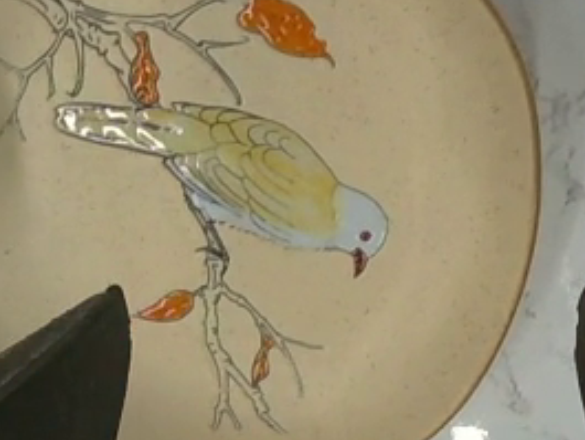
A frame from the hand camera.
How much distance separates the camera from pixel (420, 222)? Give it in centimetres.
Maybe 25.2 centimetres.
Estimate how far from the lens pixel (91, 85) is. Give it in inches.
Close to 10.1 inches.
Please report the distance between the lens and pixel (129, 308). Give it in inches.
Roughly 11.3 inches from the viewpoint.
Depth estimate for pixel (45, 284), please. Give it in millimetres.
Estimated at 287 millimetres.
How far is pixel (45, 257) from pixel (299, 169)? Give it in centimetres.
Looks like 9.0 centimetres.
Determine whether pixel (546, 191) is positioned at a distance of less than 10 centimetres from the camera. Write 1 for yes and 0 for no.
0
